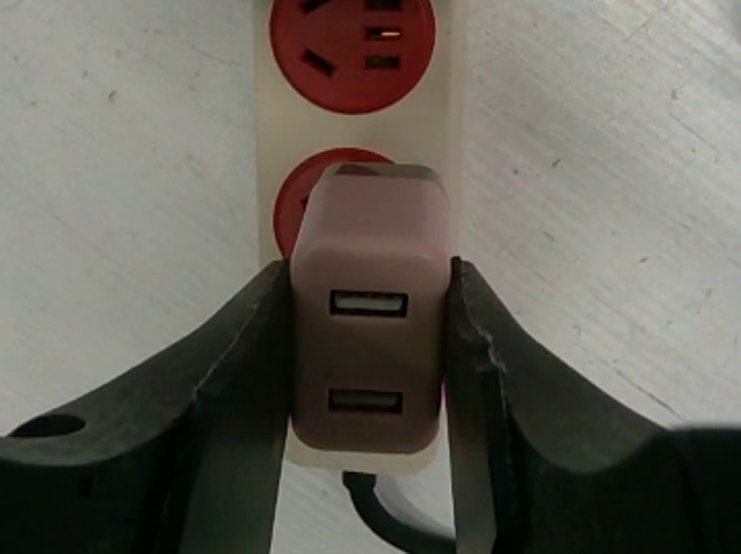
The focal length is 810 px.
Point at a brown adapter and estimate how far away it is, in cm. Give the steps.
Pixel: (370, 261)
Edge pixels: (296, 308), (442, 308)
Span in the image = 442 - 296 = 146 px
Physical span ≈ 2.3 cm
Depth = focal length × physical span / span in the image = 810 × 2.3 / 146 = 12.8 cm
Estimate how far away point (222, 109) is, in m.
0.22
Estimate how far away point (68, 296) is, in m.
0.24
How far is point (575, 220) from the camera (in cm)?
21.2
